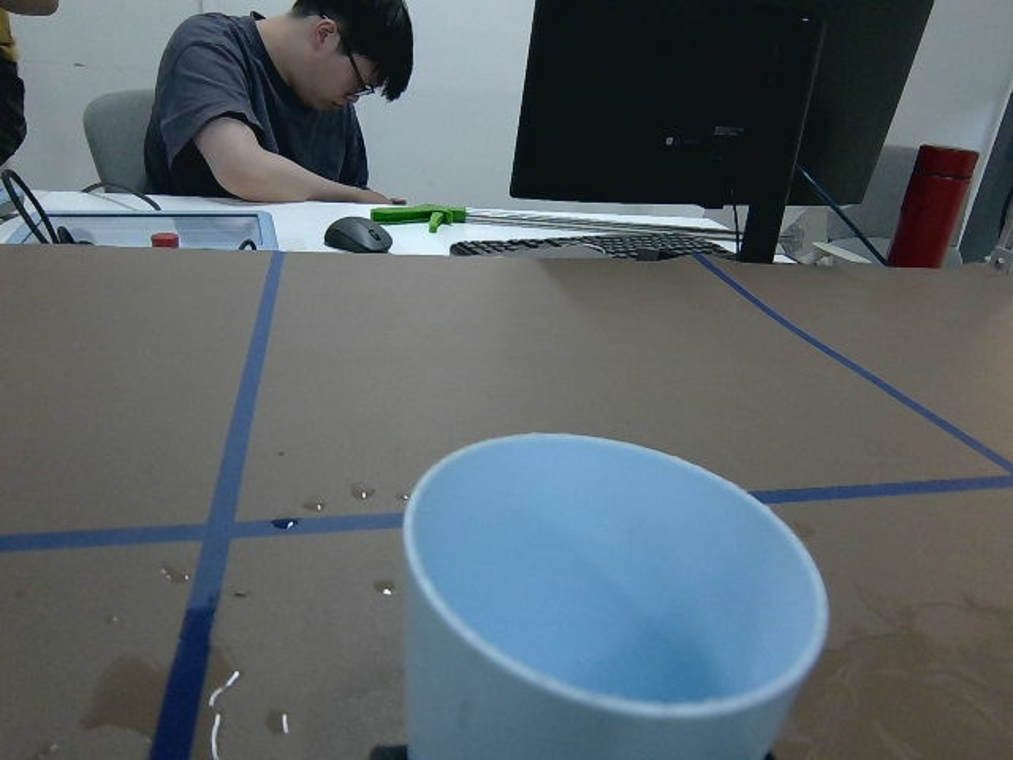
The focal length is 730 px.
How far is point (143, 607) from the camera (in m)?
0.247
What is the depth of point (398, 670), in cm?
23.2
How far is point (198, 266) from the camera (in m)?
0.578
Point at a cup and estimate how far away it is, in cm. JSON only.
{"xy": [610, 602], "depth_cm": 16.2}
